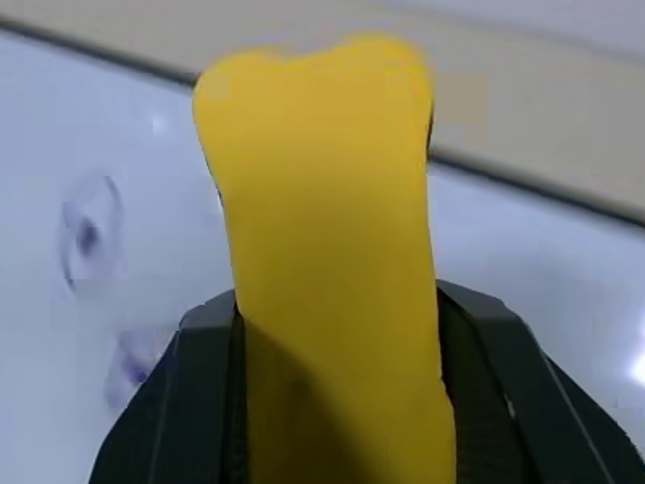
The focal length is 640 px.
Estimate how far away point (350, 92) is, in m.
0.088
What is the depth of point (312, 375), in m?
0.084
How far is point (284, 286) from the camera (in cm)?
8.3
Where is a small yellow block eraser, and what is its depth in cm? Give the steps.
Location: (323, 276)
Endpoints: (236, 286), (434, 270)
Apparent span = √((434 - 236)² + (286 - 270)²) = 199 px
Actual span ≈ 2.6 cm
Distance = focal length × actual span / apparent span = 640 × 2.6 / 199 = 8.4 cm
